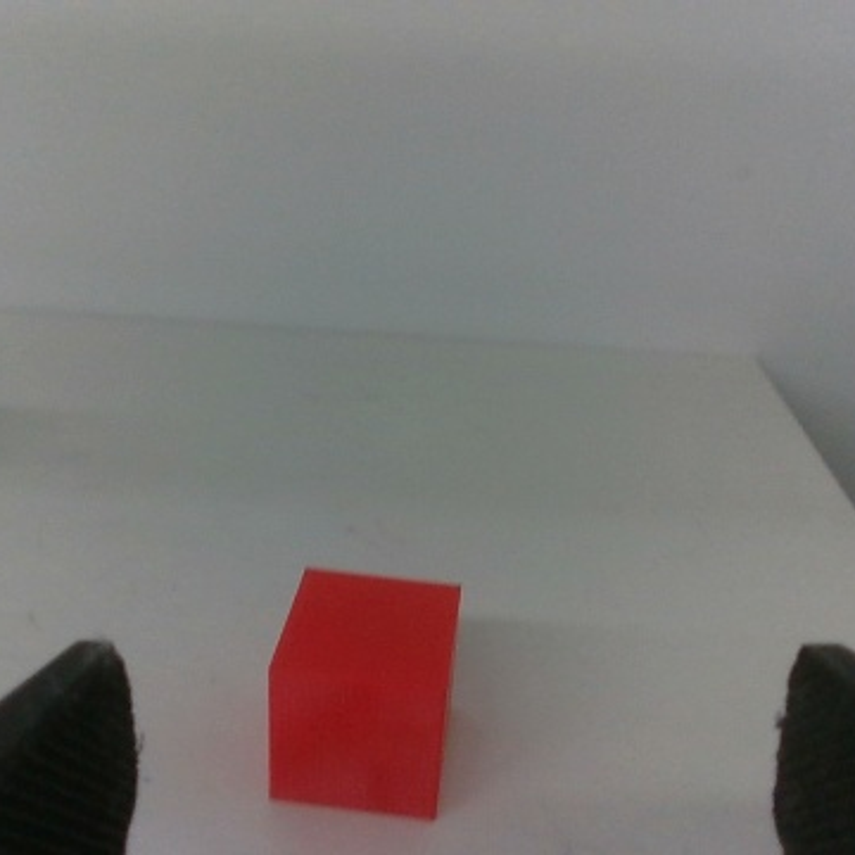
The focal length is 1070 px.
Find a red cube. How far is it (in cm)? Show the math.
Location: (366, 689)
Edge pixels: (346, 808), (372, 574)
Apparent span = sqrt((372 - 346)^2 + (808 - 574)^2) = 235 px
Real span ≈ 6.9 cm
Distance = focal length * real span / apparent span = 1070 * 6.9 / 235 = 31.4 cm
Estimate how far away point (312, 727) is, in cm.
30.7
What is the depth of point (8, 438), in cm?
49.2
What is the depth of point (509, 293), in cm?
64.6
